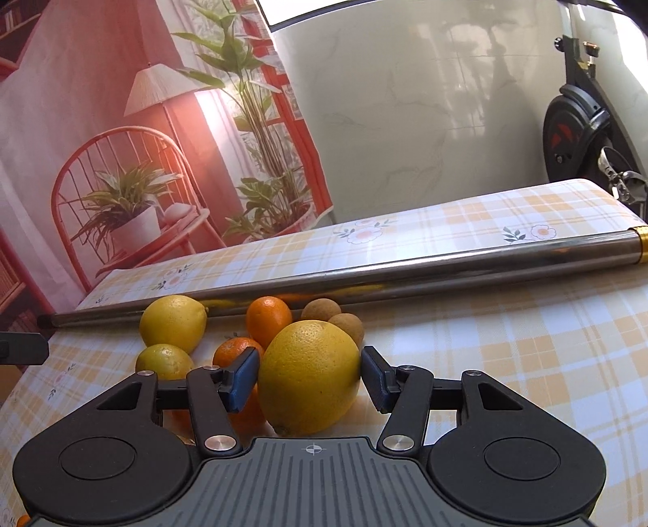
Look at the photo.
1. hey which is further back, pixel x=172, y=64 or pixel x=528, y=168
pixel x=528, y=168
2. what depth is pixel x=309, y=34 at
35.4 inches
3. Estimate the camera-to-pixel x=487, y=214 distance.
10.9 inches
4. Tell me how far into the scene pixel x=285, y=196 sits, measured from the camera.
40.3 inches
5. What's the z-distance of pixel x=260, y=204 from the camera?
38.1 inches
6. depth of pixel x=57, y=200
20.7 inches
